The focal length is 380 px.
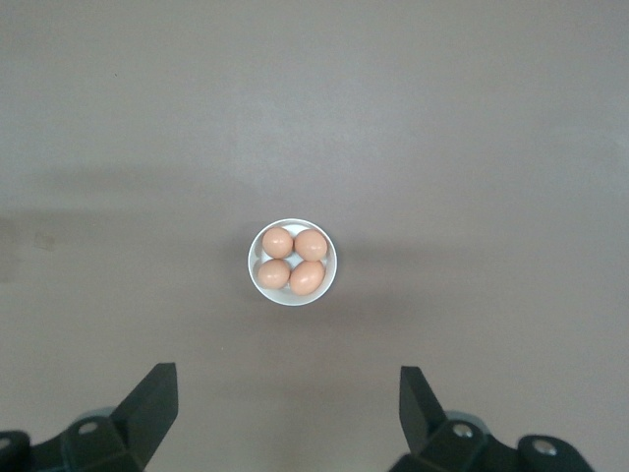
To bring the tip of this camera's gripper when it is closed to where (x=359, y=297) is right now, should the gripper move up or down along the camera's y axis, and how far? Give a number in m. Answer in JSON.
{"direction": "down", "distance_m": 0.029}

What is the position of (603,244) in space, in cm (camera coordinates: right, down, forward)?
(41.9, 1.0, 55.0)

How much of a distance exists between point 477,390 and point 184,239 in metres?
0.500

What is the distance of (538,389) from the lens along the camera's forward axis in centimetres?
58.3

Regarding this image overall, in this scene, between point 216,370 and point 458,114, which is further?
point 216,370

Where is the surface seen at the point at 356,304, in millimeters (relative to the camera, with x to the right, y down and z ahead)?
(58, 99, 565)

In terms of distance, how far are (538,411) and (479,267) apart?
0.253 meters

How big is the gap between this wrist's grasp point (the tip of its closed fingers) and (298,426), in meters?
0.491

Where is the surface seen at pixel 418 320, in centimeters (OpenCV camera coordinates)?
(15.1, 12.3, 56.8)

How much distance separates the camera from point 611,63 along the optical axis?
0.514 meters

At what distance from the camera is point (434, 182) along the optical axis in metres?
0.538

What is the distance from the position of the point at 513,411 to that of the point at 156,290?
57.8 centimetres

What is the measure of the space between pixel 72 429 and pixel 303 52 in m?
0.510

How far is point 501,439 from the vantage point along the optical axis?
0.595 metres

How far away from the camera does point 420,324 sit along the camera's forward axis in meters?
0.569

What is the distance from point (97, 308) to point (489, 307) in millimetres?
587

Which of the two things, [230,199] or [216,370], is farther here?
[216,370]

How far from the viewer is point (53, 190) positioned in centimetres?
54.3

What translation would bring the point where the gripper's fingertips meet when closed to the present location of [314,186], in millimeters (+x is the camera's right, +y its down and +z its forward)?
(8, -132, 376)

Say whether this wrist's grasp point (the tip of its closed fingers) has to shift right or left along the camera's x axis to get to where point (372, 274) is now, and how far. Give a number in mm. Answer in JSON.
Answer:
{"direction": "right", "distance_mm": 93}

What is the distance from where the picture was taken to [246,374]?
1.907 feet

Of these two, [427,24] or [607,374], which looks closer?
[427,24]

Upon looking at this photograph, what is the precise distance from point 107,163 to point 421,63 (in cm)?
45.9

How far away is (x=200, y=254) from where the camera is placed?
0.554 metres

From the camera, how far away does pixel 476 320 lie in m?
0.567
